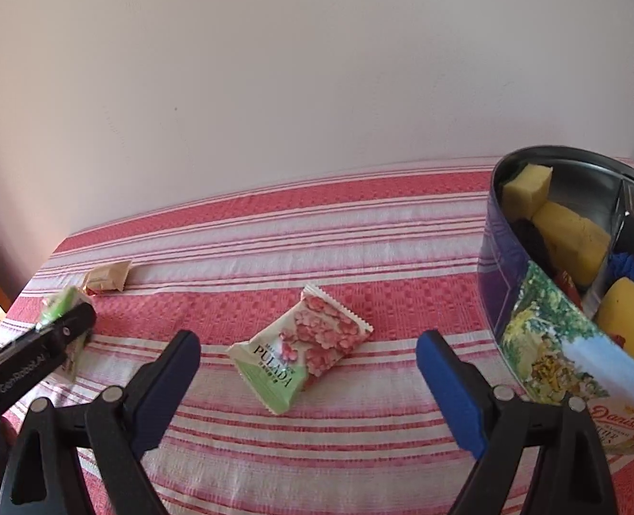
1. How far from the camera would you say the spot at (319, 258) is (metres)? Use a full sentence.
Looking through the camera, the spot at (319, 258) is about 0.239 m away.
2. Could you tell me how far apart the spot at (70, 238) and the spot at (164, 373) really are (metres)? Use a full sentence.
In the real scene, the spot at (70, 238) and the spot at (164, 373) are separated by 0.554 m, point to point.
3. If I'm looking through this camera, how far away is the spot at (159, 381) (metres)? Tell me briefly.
The depth at the spot at (159, 381) is 0.075 m.
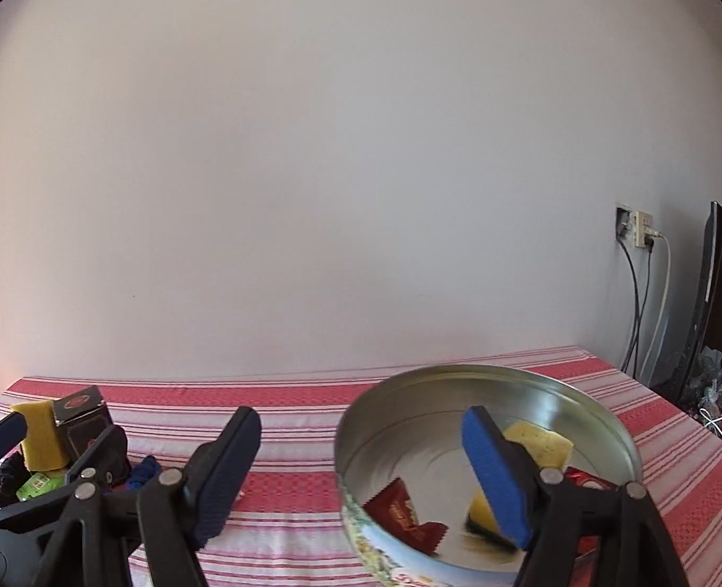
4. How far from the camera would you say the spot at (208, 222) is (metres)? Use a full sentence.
Looking through the camera, the spot at (208, 222) is about 0.397 m away.
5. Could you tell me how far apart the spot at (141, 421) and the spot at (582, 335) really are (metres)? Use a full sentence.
In the real scene, the spot at (141, 421) and the spot at (582, 335) are separated by 0.801 m, point to point.
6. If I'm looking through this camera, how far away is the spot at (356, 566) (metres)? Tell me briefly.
The depth at the spot at (356, 566) is 0.166 m.
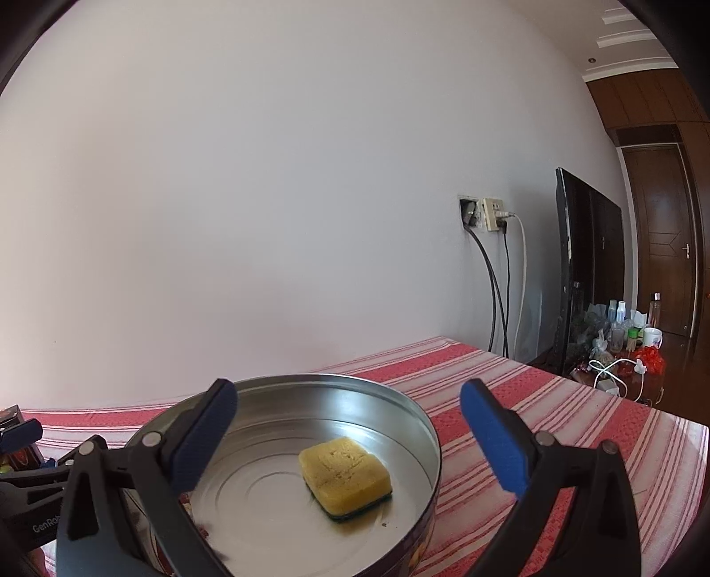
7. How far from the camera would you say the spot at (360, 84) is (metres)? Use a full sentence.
Looking through the camera, the spot at (360, 84) is about 0.439 m away.
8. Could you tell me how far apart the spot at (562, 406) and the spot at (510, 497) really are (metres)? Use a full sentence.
In the real scene, the spot at (562, 406) and the spot at (510, 497) are separated by 0.162 m, point to point.
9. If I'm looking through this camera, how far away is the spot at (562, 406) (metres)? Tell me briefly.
The depth at the spot at (562, 406) is 0.239 m.
